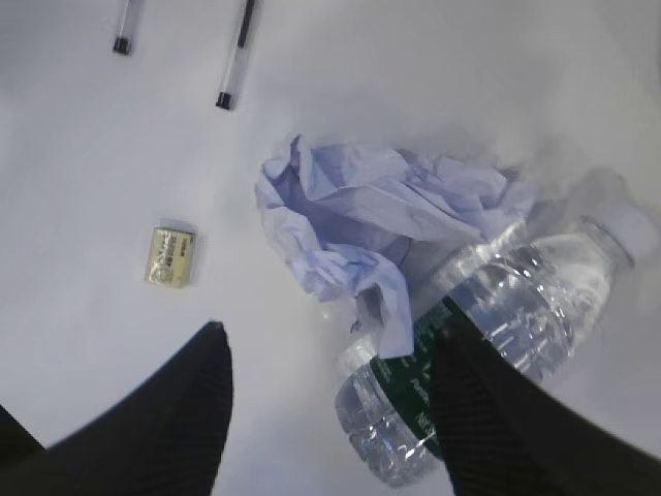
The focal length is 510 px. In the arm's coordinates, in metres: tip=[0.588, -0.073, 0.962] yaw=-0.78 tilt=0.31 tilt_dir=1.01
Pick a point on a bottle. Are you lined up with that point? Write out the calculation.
Bottle: pixel (535, 299)
Going straight down, the gripper lands at: (336, 272)
Offset right in the picture ≈ 0.090 m
Offset up in the picture ≈ -0.022 m
Picture right, in the arm's axes = (cos(yaw), sin(yaw)) = (cos(-0.78), sin(-0.78)) = (0.711, -0.703)
Picture up, in the arm's axes = (-sin(yaw), cos(yaw)) = (0.703, 0.711)
Move = offset right × picture right + offset up × picture up = 0.090 × (0.711, -0.703) + (-0.022) × (0.703, 0.711) = (0.049, -0.079) m
Goal = tip + move = (0.588, -0.073) + (0.049, -0.079) = (0.637, -0.152) m
Distance to move = √(0.049² + (-0.079)²) = 0.093 m
Lined up (within 0.02 m)? 0.093 ≥ 0.02, so no
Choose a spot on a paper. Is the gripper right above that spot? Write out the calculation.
Paper: pixel (343, 207)
Going straight down, the gripper lands at: (336, 272)
Offset right in the picture ≈ 0.002 m
Offset up in the picture ≈ 0.018 m
Picture right, in the arm's axes = (cos(yaw), sin(yaw)) = (cos(-0.78), sin(-0.78)) = (0.711, -0.703)
Picture up, in the arm's axes = (-sin(yaw), cos(yaw)) = (0.703, 0.711)
Move = offset right × picture right + offset up × picture up = 0.002 × (0.711, -0.703) + 0.018 × (0.703, 0.711) = (0.014, 0.011) m
Goal = tip + move = (0.588, -0.073) + (0.014, 0.011) = (0.602, -0.062) m
Distance to move = √(0.014² + 0.011²) = 0.018 m
Lined up (within 0.02 m)? 0.018 < 0.02, so yes
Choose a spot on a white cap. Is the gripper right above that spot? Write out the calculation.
White cap: pixel (632, 227)
Going straight down, the gripper lands at: (336, 272)
Offset right in the picture ≈ 0.139 m
Offset up in the picture ≈ 0.008 m
Picture right, in the arm's axes = (cos(yaw), sin(yaw)) = (cos(-0.78), sin(-0.78)) = (0.711, -0.703)
Picture up, in the arm's axes = (-sin(yaw), cos(yaw)) = (0.703, 0.711)
Move = offset right × picture right + offset up × picture up = 0.139 × (0.711, -0.703) + 0.008 × (0.703, 0.711) = (0.104, -0.092) m
Goal = tip + move = (0.588, -0.073) + (0.104, -0.092) = (0.692, -0.165) m
Distance to move = √(0.104² + (-0.092)²) = 0.139 m
Lined up (within 0.02 m)? 0.139 ≥ 0.02, so no
